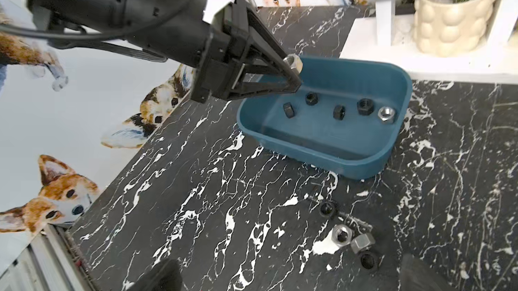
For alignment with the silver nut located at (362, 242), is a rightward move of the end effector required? yes
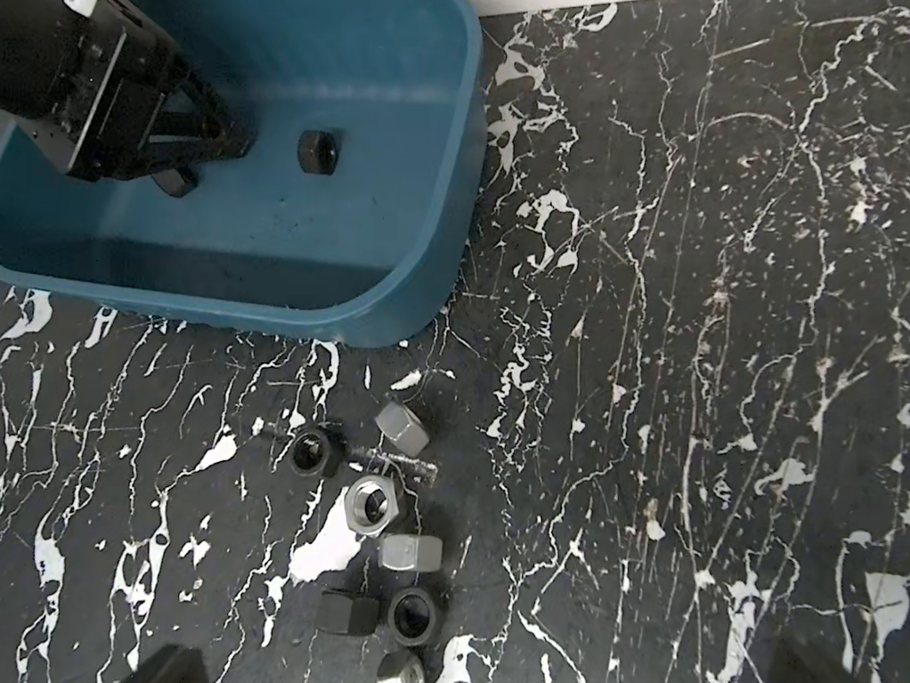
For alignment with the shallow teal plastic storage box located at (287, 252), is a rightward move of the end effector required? no
